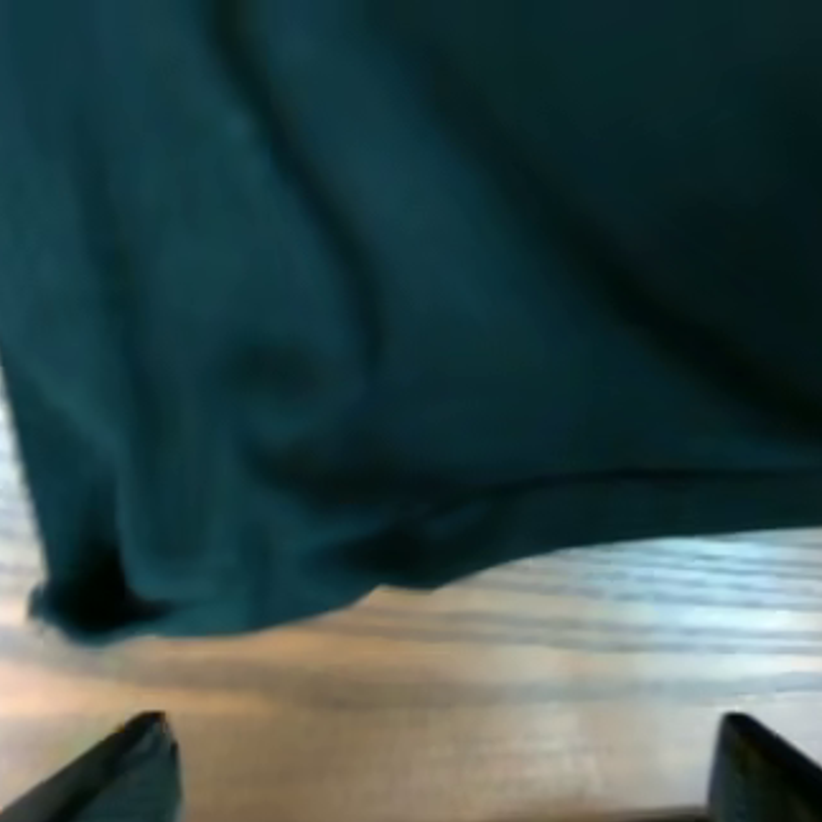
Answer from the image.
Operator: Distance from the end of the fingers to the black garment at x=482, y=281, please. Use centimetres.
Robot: Approx. 11.2 cm.
